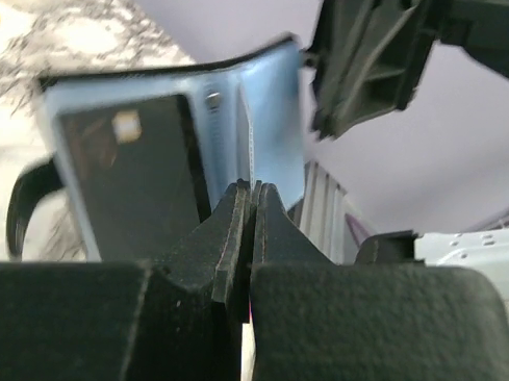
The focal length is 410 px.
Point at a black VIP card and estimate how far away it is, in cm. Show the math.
Position in the image: (134, 151)
Edge pixels: (82, 192), (201, 163)
Size in pixels = sqrt((201 - 82)^2 + (192 - 163)^2) = 122 px
Physical size ≈ 5.4 cm
Distance = focal length * physical size / size in pixels = 410 * 5.4 / 122 = 18.1 cm
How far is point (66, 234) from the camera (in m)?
0.313
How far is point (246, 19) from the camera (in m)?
0.613
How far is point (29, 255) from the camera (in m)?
0.285
